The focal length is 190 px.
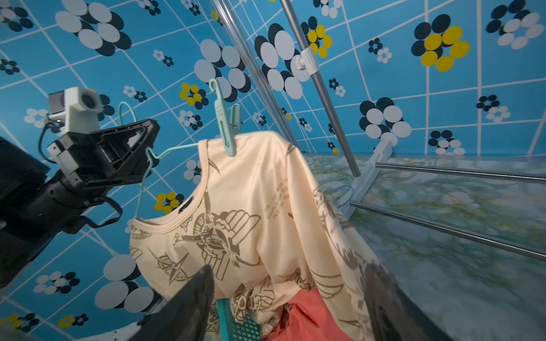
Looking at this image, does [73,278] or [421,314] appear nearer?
[421,314]

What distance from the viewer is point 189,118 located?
0.718 m

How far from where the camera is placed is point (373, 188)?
0.581 m

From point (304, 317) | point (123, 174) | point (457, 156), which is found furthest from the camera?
point (457, 156)

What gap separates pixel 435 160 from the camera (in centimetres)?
54.6

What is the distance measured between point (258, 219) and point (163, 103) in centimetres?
63.2

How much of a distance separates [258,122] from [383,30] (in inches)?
22.81

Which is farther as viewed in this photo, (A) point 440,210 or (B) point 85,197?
(A) point 440,210

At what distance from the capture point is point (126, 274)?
63.0 centimetres

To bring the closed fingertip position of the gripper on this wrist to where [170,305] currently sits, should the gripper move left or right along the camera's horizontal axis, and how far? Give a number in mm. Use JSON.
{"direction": "left", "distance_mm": 39}

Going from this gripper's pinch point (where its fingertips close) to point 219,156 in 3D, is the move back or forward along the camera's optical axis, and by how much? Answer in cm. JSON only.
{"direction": "forward", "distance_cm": 14.0}

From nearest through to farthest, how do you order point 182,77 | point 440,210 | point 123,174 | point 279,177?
point 279,177 < point 123,174 < point 440,210 < point 182,77

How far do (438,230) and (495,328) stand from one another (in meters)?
0.161

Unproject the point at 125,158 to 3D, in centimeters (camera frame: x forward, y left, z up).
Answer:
(26.4, 22.1, 1.0)

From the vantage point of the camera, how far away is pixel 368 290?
9.0 centimetres

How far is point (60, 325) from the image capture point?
21.45 inches

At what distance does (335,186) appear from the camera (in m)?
0.668

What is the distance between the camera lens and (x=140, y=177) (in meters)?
0.297

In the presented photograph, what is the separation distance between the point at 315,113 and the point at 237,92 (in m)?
0.349

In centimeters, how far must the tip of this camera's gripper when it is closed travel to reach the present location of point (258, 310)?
33.9

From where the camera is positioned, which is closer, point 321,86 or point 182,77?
point 321,86

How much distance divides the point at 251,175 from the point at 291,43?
60.9 centimetres

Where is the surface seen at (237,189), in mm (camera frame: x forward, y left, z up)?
(241, 58, -26)

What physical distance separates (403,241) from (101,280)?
0.869m

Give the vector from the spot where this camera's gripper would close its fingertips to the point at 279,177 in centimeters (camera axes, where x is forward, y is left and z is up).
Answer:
(12.3, 0.5, 3.9)

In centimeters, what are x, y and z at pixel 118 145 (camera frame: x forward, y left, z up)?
(27.3, 23.8, 2.8)

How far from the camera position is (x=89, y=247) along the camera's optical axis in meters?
0.568
